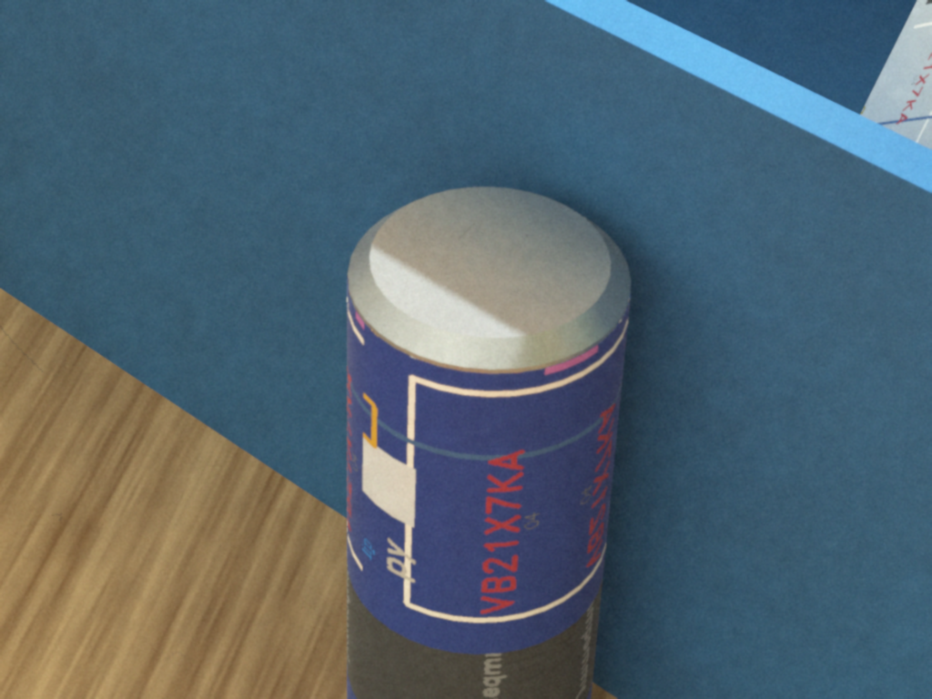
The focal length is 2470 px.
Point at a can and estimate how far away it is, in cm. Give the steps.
Location: (480, 446)
Edges: (347, 442), (615, 442)
Span in the image = 615 − 347 = 268 px
Real span ≈ 5.2 cm
Depth = focal length × real span / span in the image = 2470 × 5.2 / 268 = 47.9 cm
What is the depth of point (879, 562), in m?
0.473
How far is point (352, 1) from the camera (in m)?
0.499
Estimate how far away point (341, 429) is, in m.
0.578
